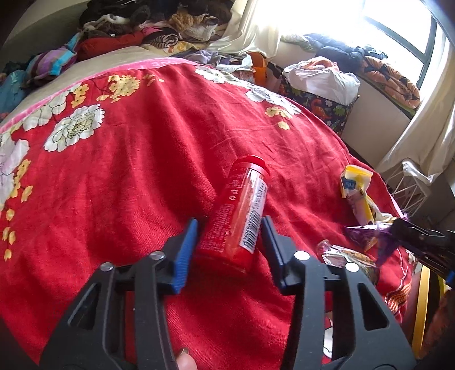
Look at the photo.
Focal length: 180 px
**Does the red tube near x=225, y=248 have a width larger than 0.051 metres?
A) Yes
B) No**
B

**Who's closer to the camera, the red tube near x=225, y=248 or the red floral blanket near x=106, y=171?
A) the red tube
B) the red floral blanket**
A

